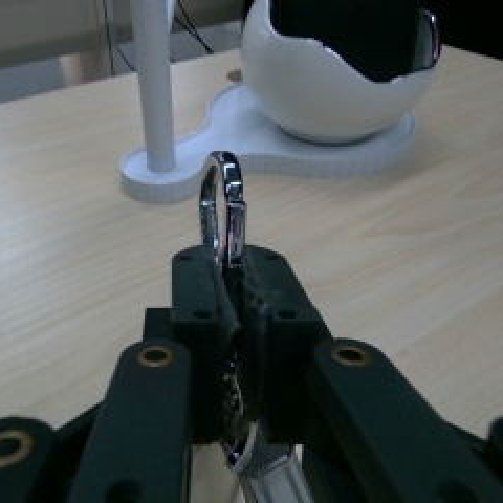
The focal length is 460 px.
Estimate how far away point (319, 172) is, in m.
0.32
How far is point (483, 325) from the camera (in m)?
0.22
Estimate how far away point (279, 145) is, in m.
0.33
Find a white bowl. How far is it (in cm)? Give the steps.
Location: (323, 101)
Endpoints: (242, 68), (432, 81)
Size in the image = sqrt((432 - 242)^2 + (81 - 68)^2) = 190 px
Real size: about 12.4 cm
Distance = focal length * real size / size in the image = 460 * 12.4 / 190 = 30.0 cm
